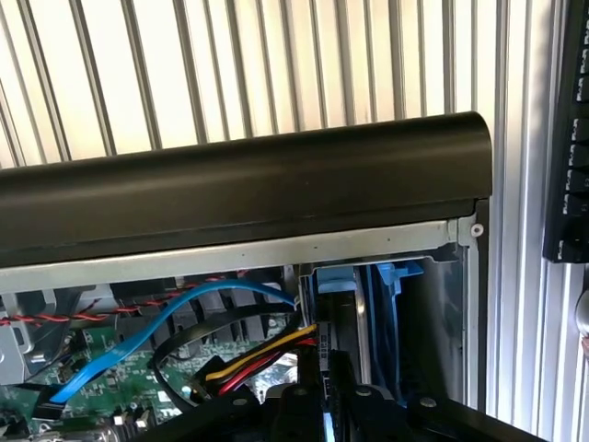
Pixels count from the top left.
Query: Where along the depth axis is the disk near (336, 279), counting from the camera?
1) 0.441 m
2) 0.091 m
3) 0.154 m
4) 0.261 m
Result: 3
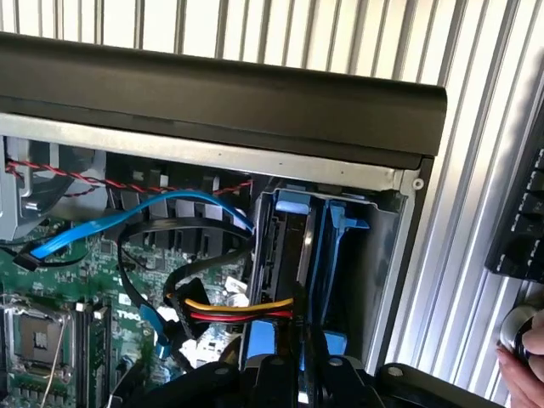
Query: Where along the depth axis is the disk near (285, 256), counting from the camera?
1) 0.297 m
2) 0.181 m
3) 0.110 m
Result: 2
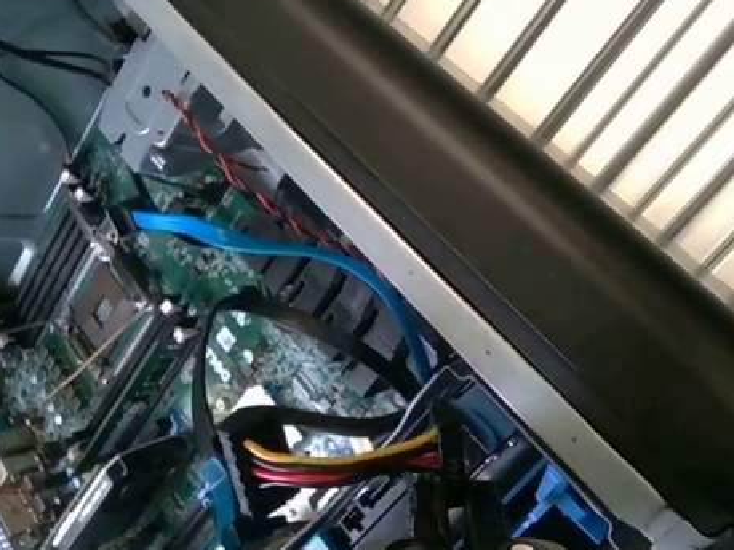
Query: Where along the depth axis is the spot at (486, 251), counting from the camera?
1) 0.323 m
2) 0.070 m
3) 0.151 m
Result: 3
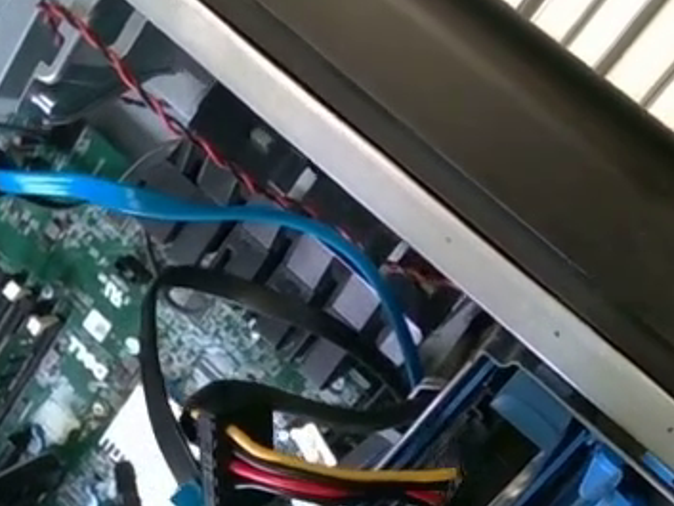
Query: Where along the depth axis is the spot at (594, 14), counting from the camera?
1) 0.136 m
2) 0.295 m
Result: 2
